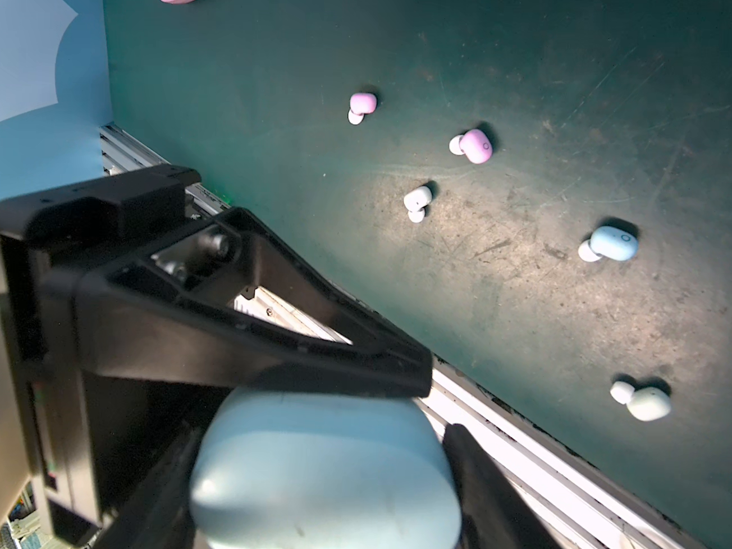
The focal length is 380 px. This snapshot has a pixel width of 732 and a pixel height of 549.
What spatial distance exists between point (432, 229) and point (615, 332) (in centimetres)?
12.8

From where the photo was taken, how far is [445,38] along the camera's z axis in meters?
0.250

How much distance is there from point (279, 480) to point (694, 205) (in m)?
0.246

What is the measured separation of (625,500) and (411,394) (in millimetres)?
296

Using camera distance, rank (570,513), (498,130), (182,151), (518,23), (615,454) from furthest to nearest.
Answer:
1. (182,151)
2. (570,513)
3. (615,454)
4. (498,130)
5. (518,23)

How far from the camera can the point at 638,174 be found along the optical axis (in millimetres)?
230

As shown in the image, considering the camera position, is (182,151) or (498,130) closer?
(498,130)

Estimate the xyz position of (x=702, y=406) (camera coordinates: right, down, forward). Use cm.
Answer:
(18.9, 6.9, 26.0)

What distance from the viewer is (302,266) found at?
12.3 centimetres

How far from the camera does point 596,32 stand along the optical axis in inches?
8.38

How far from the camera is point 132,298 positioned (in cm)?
8.3

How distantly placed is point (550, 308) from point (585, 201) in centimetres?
7.2

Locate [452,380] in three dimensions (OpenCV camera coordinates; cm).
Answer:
(7.0, 8.3, 35.1)

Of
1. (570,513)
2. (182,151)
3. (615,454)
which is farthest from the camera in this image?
(182,151)

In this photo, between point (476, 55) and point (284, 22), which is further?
point (284, 22)

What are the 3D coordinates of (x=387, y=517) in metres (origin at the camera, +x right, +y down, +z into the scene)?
(0.003, 0.046, 0.084)

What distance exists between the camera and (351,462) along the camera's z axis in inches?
3.33

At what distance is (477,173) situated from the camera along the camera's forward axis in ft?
0.896

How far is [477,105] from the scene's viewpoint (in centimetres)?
25.6

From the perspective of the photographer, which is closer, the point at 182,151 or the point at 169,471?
the point at 169,471

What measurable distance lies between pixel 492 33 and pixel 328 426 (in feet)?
0.801

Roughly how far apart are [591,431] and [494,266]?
123 mm

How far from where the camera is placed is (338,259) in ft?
1.227
